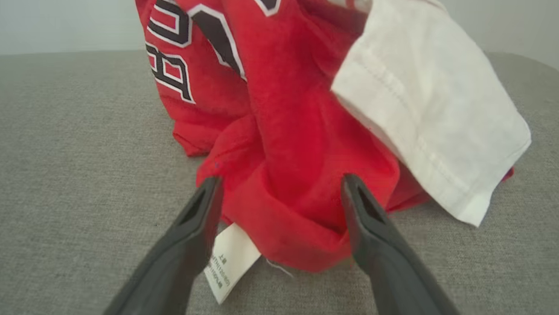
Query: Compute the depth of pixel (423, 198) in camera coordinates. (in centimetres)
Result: 17.1 centimetres
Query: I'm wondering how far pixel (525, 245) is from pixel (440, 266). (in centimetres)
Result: 5.1 centimetres
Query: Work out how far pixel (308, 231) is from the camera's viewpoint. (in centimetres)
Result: 12.2 centimetres
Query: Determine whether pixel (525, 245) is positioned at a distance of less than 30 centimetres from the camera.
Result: yes
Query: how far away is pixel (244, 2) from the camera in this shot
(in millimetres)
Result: 129 millimetres
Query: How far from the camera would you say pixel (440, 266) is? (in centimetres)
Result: 14.6 centimetres
